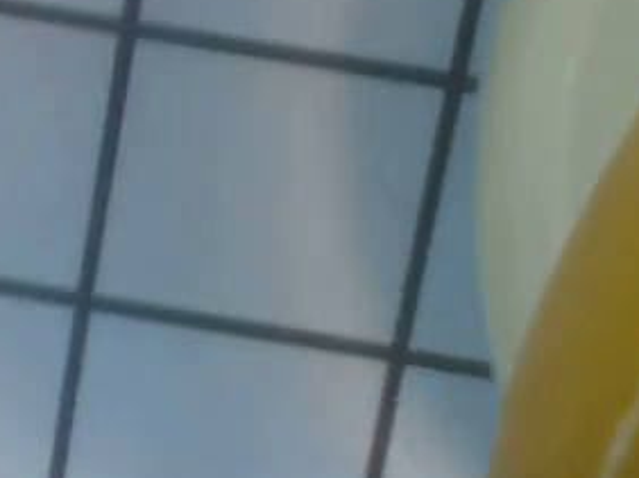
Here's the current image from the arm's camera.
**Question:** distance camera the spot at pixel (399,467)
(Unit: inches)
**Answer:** 8.4 in

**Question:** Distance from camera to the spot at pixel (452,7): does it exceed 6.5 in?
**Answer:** yes

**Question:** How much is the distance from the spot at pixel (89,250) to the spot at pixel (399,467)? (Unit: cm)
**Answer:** 5.9 cm

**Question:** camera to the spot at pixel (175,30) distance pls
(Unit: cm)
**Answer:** 21.0 cm

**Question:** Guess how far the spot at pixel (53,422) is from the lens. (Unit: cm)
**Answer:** 21.3 cm

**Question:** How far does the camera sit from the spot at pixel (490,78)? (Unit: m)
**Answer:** 0.194 m

